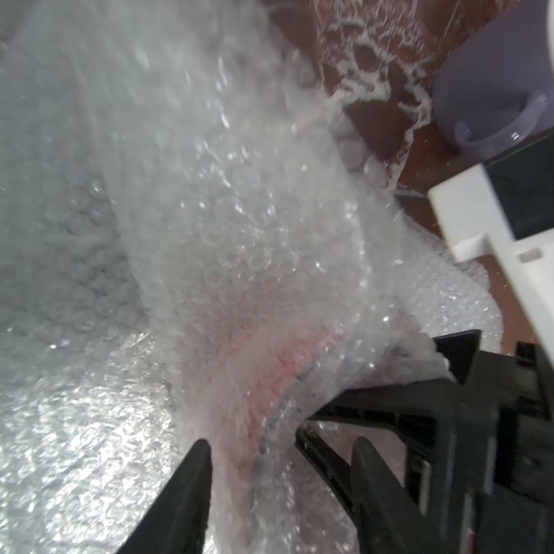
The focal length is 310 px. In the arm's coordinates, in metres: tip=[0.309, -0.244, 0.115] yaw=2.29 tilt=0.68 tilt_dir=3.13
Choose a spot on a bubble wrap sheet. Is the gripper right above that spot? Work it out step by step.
Bubble wrap sheet: at (23, 398)
Spot straight below the gripper: (204, 373)
Offset right in the picture ≈ -0.079 m
Offset up in the picture ≈ 0.000 m
Picture right, in the arm's axes = (cos(yaw), sin(yaw)) = (cos(2.29), sin(2.29)) = (-0.659, 0.752)
Picture up, in the arm's axes = (-sin(yaw), cos(yaw)) = (-0.752, -0.659)
Move = offset right * picture right + offset up * picture up = -0.079 * (-0.659, 0.752) + 0.000 * (-0.752, -0.659) = (0.052, -0.059) m
New position = tip + move = (0.309, -0.244) + (0.052, -0.059) = (0.361, -0.303) m
Length of the move = sqrt(0.052^2 + (-0.059)^2) = 0.079 m
Lined up (within 0.02 m)? 0.079 >= 0.02, so no
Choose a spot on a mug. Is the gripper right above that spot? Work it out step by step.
Mug: at (527, 78)
Spot straight below the gripper: (204, 373)
Offset right in the picture ≈ 0.191 m
Offset up in the picture ≈ 0.172 m
Picture right, in the arm's axes = (cos(yaw), sin(yaw)) = (cos(2.29), sin(2.29)) = (-0.659, 0.752)
Picture up, in the arm's axes = (-sin(yaw), cos(yaw)) = (-0.752, -0.659)
Move = offset right * picture right + offset up * picture up = 0.191 * (-0.659, 0.752) + 0.172 * (-0.752, -0.659) = (-0.255, 0.030) m
New position = tip + move = (0.309, -0.244) + (-0.255, 0.030) = (0.054, -0.214) m
Length of the move = sqrt((-0.255)^2 + 0.030^2) = 0.257 m
Lined up (within 0.02 m)? 0.257 >= 0.02, so no
